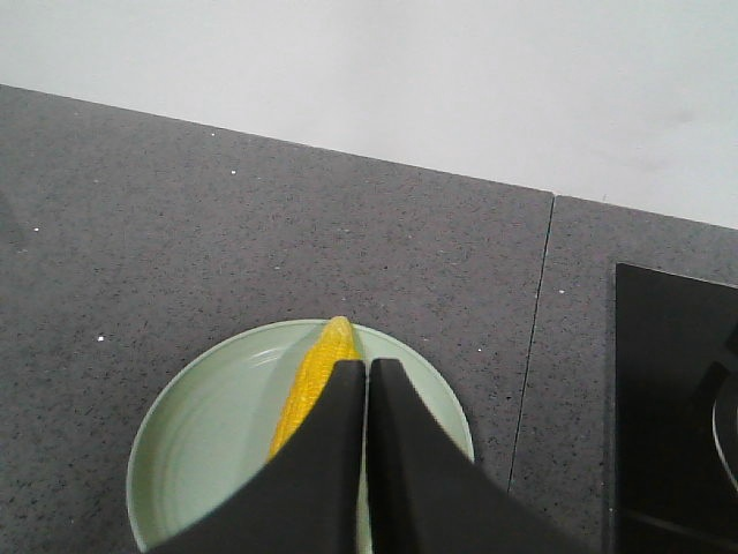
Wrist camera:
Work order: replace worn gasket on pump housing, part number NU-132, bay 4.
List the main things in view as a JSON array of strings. ["green plate", "yellow ear of corn", "speckled dark grey countertop", "white wall", "black gripper", "black flat surface at the right"]
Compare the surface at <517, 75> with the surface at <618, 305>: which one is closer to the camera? The surface at <618, 305>.
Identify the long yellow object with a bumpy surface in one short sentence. It looks like an ear of corn.
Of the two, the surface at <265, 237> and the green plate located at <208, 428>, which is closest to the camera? The green plate located at <208, 428>.
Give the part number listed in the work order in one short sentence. The part number is NU-132.
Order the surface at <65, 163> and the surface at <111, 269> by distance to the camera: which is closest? The surface at <111, 269>.
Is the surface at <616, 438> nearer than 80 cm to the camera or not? Yes.
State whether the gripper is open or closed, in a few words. Closed, or nearly so.
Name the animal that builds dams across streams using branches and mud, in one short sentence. The beaver builds dams across streams.
